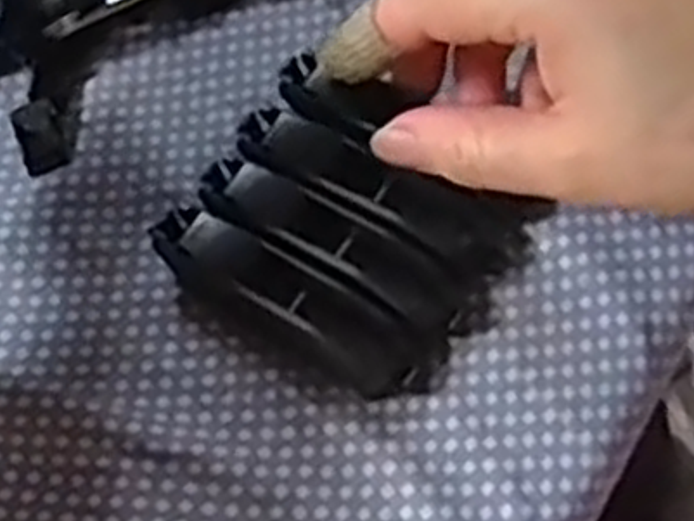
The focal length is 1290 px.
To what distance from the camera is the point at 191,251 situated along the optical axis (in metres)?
0.324

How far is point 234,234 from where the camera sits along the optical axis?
324 millimetres

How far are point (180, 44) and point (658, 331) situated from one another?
0.153 metres

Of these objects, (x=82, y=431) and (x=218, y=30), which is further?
(x=218, y=30)

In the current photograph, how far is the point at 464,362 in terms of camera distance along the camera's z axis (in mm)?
326

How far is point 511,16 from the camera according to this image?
0.935 ft

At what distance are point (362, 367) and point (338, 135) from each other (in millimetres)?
60

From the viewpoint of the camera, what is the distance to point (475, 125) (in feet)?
0.992

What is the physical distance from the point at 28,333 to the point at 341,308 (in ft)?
0.268

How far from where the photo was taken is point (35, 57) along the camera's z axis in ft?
1.172

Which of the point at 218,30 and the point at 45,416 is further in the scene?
the point at 218,30

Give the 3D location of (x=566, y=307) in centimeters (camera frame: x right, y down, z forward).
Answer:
(5.6, 1.2, 33.1)

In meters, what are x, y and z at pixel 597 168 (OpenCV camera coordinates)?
(0.055, -0.020, 0.285)

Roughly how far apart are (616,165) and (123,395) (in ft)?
0.439

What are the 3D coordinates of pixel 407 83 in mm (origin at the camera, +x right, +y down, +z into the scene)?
(16, -47, 338)

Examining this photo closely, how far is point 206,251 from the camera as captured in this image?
324 millimetres

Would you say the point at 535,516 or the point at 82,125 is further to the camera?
the point at 82,125

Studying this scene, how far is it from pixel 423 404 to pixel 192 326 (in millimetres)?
62

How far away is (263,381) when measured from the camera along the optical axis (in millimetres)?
324

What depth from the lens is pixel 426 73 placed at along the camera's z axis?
1.112ft

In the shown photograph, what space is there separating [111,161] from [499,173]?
0.111 m
